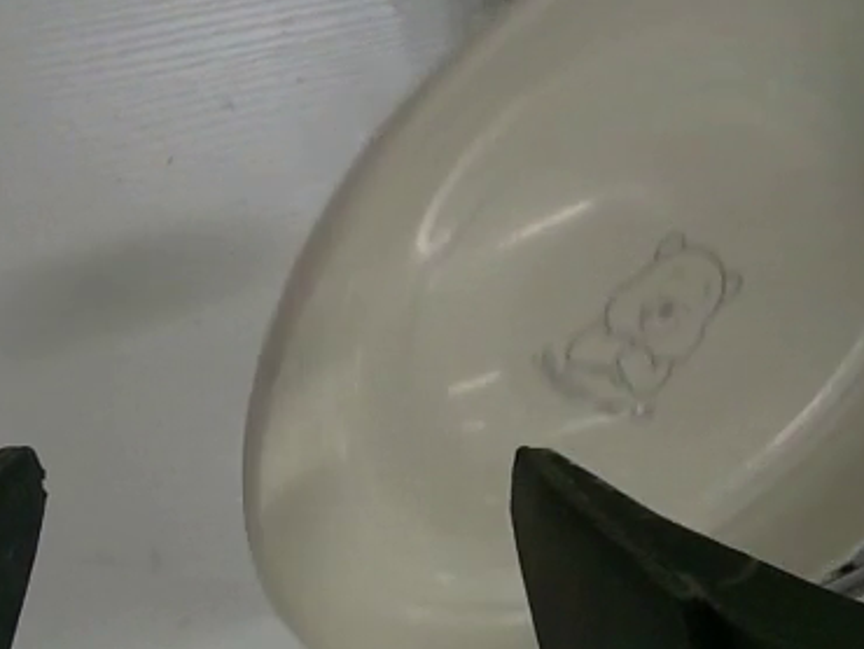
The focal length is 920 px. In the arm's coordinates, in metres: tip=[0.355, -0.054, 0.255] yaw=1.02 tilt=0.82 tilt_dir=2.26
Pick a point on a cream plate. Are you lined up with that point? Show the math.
Cream plate: pixel (690, 236)
Spot straight below the gripper: (257, 458)
Offset right in the image ≈ 0.096 m
Offset up in the image ≈ 0.038 m
Image right, in the arm's axes = (cos(yaw), sin(yaw)) = (cos(1.02), sin(1.02)) = (0.523, 0.852)
Image up, in the arm's axes = (-sin(yaw), cos(yaw)) = (-0.852, 0.523)
Move = offset right × image right + offset up × image up = 0.096 × (0.523, 0.852) + 0.038 × (-0.852, 0.523) = (0.018, 0.102) m
New position = tip + move = (0.355, -0.054) + (0.018, 0.102) = (0.373, 0.048) m
Length of the move = √(0.018² + 0.102²) = 0.104 m
Lined up (within 0.02 m)? 0.104 ≥ 0.02, so no
